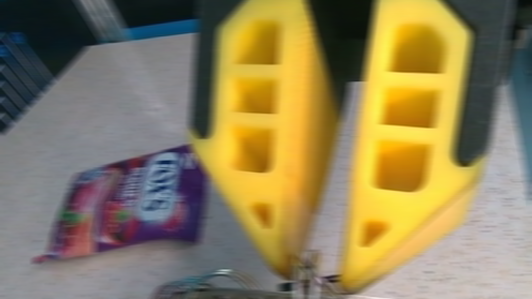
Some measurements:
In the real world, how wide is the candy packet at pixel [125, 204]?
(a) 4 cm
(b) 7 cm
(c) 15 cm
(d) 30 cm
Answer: (c)
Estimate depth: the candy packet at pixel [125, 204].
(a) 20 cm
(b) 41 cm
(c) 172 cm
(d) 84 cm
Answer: (b)
